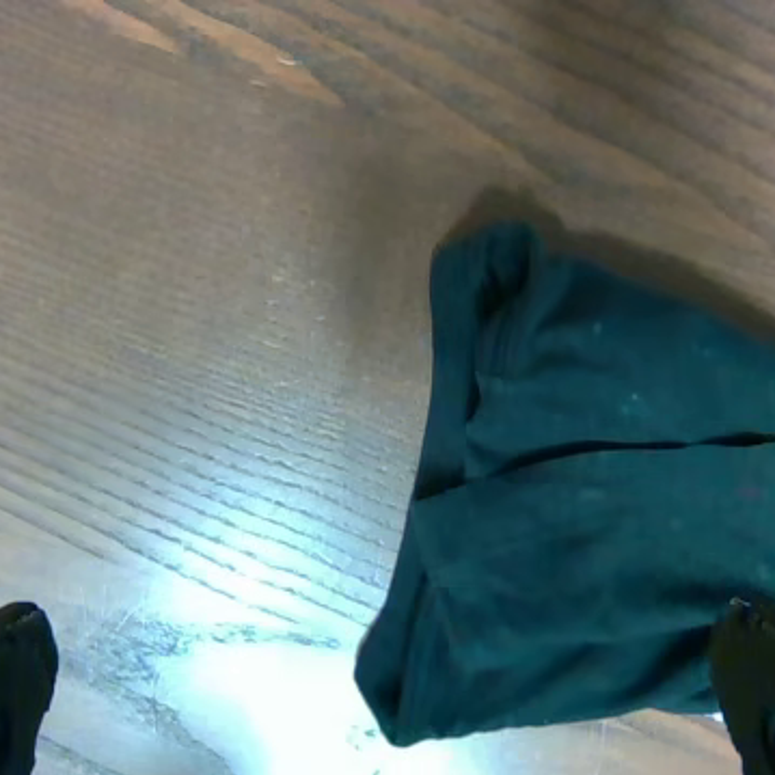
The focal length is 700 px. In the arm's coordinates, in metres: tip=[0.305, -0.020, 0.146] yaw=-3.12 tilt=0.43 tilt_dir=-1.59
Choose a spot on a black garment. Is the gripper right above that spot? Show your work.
Black garment: pixel (665, 473)
Going straight down, the gripper lands at: (373, 473)
Error right in the picture ≈ 0.103 m
Error up in the picture ≈ 0.002 m
Picture right, in the arm's axes = (cos(yaw), sin(yaw)) = (cos(-3.12), sin(-3.12)) = (-1.000, -0.022)
Picture up, in the arm's axes = (-sin(yaw), cos(yaw)) = (0.022, -1.000)
Move = error right * picture right + error up * picture up = 0.103 * (-1.000, -0.022) + 0.002 * (0.022, -1.000) = (-0.103, -0.004) m
Goal = tip + move = (0.305, -0.020) + (-0.103, -0.004) = (0.202, -0.024) m
Distance to move = sqrt((-0.103)^2 + (-0.004)^2) = 0.103 m
Lined up (within 0.02 m)? 0.103 >= 0.02, so no
